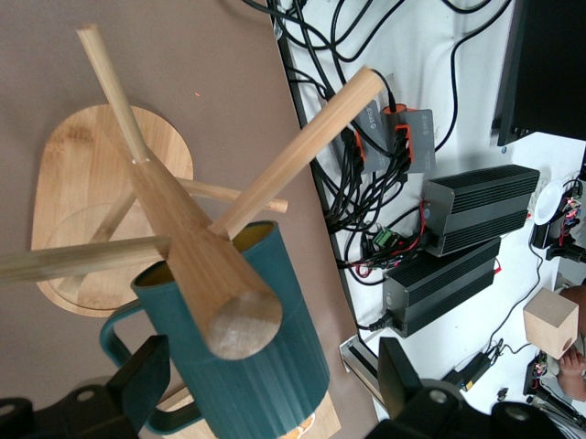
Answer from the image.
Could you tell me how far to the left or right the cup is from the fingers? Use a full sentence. Laterally, the cup lies away from the gripper tips by 7 millimetres left.
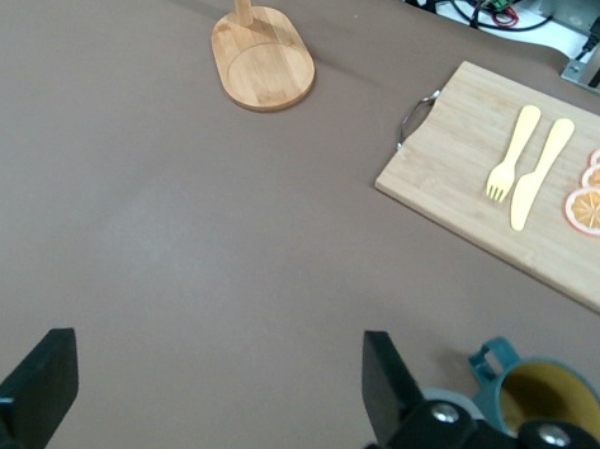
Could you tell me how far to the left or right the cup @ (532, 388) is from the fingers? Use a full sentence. Laterally, the cup @ (532, 388) lies away from the gripper tips by 269 millimetres right.
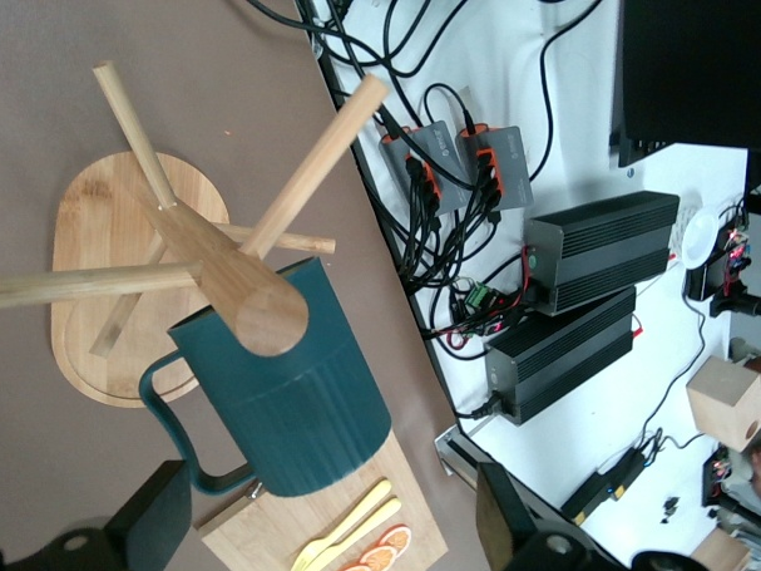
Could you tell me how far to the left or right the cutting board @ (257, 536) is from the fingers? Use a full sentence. Laterally, the cutting board @ (257, 536) lies away from the gripper tips by 109 millimetres left.
